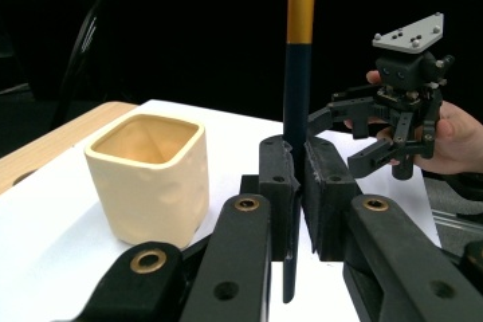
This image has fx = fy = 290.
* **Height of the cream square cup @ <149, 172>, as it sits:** 11.1cm
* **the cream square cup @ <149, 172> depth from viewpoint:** 22.0cm
